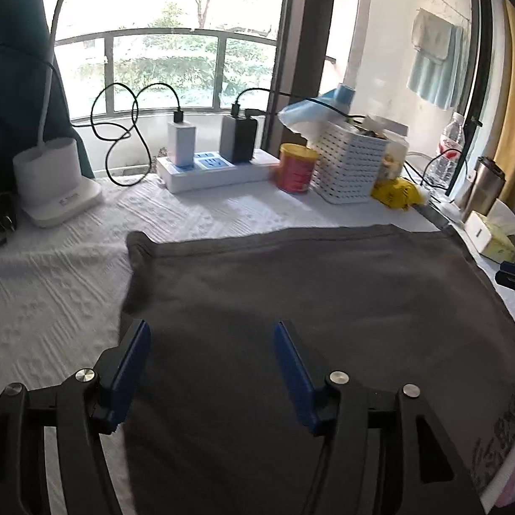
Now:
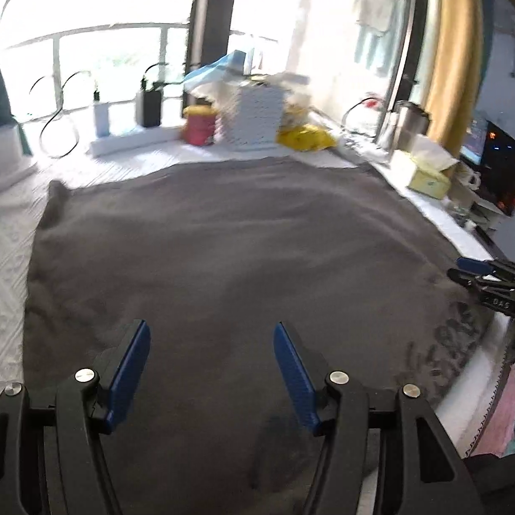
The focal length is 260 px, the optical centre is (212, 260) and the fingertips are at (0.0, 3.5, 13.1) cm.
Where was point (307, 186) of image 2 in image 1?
[413, 269]
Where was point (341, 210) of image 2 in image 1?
[444, 305]
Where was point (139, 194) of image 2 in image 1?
[248, 268]
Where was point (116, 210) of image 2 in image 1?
[222, 289]
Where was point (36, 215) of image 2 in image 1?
[112, 278]
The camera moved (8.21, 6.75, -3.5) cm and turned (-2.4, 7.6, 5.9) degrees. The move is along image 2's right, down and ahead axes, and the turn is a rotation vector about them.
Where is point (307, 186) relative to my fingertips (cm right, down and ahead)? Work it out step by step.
Match in image 1: (413, 269)
Lens distortion: too large to triangulate
Depth by eye ≈ 29.5 cm
Right of the camera ≈ 11.7 cm
Down from the camera ≈ -9.1 cm
From the fingertips = (right, down, depth) - fingertips = (11.7, -9.1, 29.5) - (0.0, 3.5, 13.1) = (11.7, -12.6, 16.4) cm
Between the fingers? no
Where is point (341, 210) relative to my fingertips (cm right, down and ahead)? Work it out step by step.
Match in image 1: (444, 305)
Lens distortion: too large to triangulate
Depth by eye ≈ 27.7 cm
Right of the camera ≈ 15.4 cm
Down from the camera ≈ -5.9 cm
From the fingertips = (right, down, depth) - fingertips = (15.4, -5.9, 27.7) - (0.0, 3.5, 13.1) = (15.4, -9.4, 14.6) cm
Between the fingers? no
